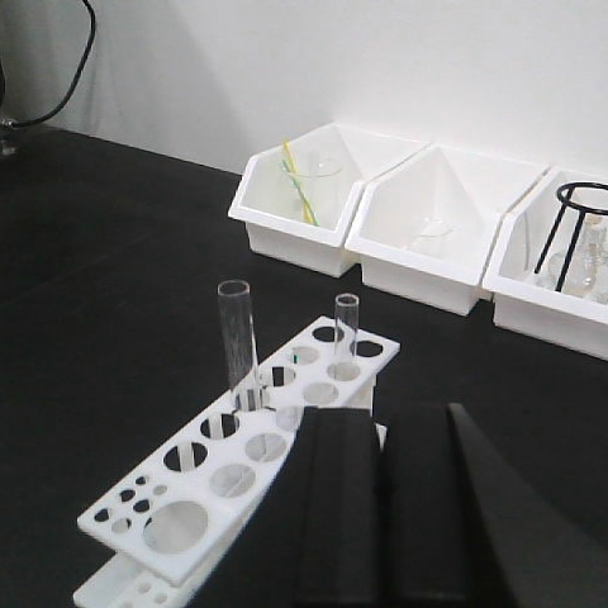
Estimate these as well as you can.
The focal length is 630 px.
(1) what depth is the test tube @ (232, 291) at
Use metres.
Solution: 0.360 metres
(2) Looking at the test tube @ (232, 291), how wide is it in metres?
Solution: 0.018 metres
